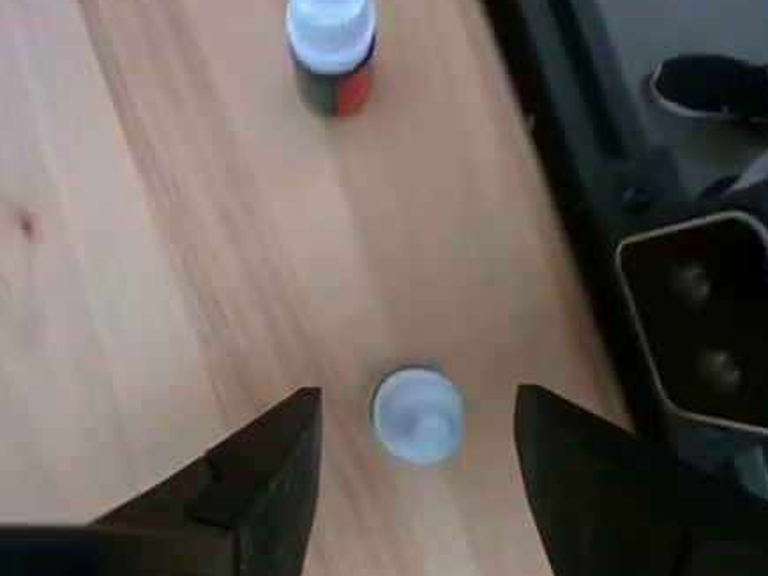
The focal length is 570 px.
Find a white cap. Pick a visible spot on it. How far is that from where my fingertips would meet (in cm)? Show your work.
Where the fingertips would meet: pixel (425, 413), depth: about 11.0 cm
White cap: pixel (329, 36), depth: about 11.3 cm
Ahead = object depth - fingertip depth = 11.3 - 11.0 = 0.3 cm
Right of the fingertips: about -1.9 cm
Down from the fingertips: about -7.4 cm
Straight-line distance = sqrt(ahead^2 + right^2 + down^2) = sqrt(0.3^2 + (-1.9)^2 + (-7.4)^2) = 7.6 cm
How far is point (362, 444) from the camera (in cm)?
14.2
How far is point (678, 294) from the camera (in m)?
0.11
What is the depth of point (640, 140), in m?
0.14
